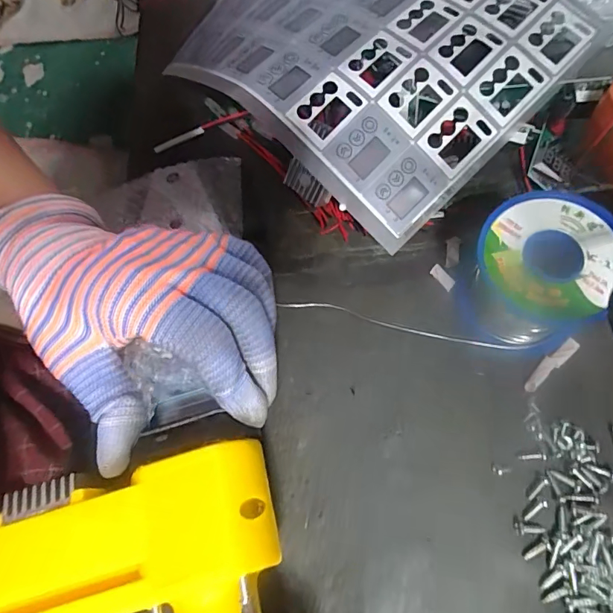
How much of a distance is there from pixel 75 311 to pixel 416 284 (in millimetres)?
178

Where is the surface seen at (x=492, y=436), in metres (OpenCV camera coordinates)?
(0.096, 0.066, 0.223)

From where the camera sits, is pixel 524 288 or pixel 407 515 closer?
pixel 524 288

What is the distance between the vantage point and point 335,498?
224 mm

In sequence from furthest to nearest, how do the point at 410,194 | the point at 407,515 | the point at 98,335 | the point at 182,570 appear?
the point at 410,194
the point at 407,515
the point at 98,335
the point at 182,570

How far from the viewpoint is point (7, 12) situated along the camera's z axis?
1.645m

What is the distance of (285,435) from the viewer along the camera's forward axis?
0.771 ft

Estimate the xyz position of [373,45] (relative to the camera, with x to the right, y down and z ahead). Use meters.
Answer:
(0.040, -0.155, 0.241)

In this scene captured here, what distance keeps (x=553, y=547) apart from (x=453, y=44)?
26.8 cm

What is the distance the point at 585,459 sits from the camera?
0.214 meters

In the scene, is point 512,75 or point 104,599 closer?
point 104,599

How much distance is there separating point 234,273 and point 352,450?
110mm

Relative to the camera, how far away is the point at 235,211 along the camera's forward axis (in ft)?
0.927

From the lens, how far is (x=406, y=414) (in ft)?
0.767

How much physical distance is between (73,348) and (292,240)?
13.5 cm

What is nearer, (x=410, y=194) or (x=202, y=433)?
(x=202, y=433)

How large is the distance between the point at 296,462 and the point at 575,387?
152mm

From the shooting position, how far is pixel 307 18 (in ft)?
0.850

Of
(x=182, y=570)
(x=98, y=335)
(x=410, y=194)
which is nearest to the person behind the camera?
(x=182, y=570)

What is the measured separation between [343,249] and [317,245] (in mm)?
17

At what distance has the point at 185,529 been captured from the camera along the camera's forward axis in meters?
0.180

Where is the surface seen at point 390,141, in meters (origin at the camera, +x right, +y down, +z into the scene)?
(0.048, -0.094, 0.236)

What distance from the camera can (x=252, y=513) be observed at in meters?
0.187
